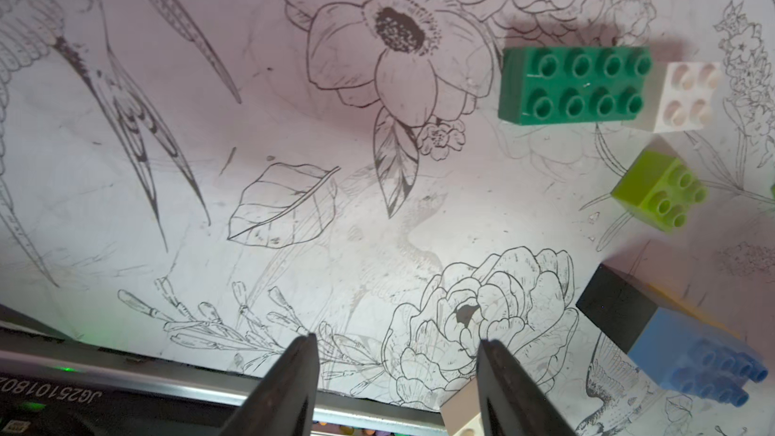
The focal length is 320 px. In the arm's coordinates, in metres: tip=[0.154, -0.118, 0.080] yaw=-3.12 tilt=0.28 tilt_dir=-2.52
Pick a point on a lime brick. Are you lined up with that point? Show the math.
Lime brick: at (659, 188)
Going straight down, the gripper lands at: (367, 235)
Offset right in the image ≈ 0.156 m
Offset up in the image ≈ 0.019 m
Image right, in the arm's axes = (cos(yaw), sin(yaw)) = (cos(-3.12), sin(-3.12)) = (-1.000, -0.022)
Image up, in the arm's axes = (-sin(yaw), cos(yaw)) = (0.022, -1.000)
Move = offset right × image right + offset up × image up = 0.156 × (-1.000, -0.022) + 0.019 × (0.022, -1.000) = (-0.156, -0.022) m
New position = tip + move = (0.154, -0.118) + (-0.156, -0.022) = (-0.002, -0.140) m
Length of the move = √((-0.156)² + (-0.022)²) = 0.158 m
Lined up (within 0.02 m)? 0.158 ≥ 0.02, so no
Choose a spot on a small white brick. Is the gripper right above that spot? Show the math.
Small white brick: at (681, 84)
Going straight down, the gripper lands at: (367, 235)
Offset right in the image ≈ 0.149 m
Offset up in the image ≈ 0.070 m
Image right, in the arm's axes = (cos(yaw), sin(yaw)) = (cos(-3.12), sin(-3.12)) = (-1.000, -0.022)
Image up, in the arm's axes = (-sin(yaw), cos(yaw)) = (0.022, -1.000)
Move = offset right × image right + offset up × image up = 0.149 × (-1.000, -0.022) + 0.070 × (0.022, -1.000) = (-0.147, -0.073) m
New position = tip + move = (0.154, -0.118) + (-0.147, -0.073) = (0.007, -0.191) m
Length of the move = √((-0.147)² + (-0.073)²) = 0.164 m
Lined up (within 0.02 m)? 0.164 ≥ 0.02, so no
